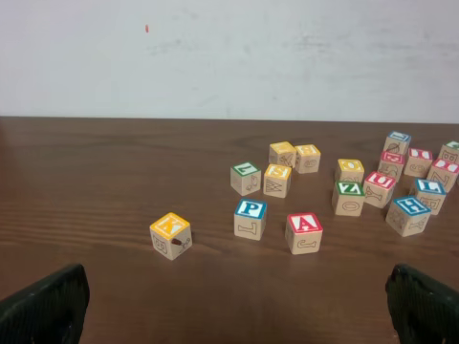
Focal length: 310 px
**I'm aiming for the wooden block at (408,215): left or right from here?
1. left 2. right**
2

**Is the cube at (251,210) less than 11 cm away from the gripper tips or not?
1. Yes 2. No**
2

**tcp to the wooden block at (408,215) along the approach axis, how far
1. 41.4 cm 2. 4.9 cm 3. 10.0 cm 4. 20.3 cm**
4

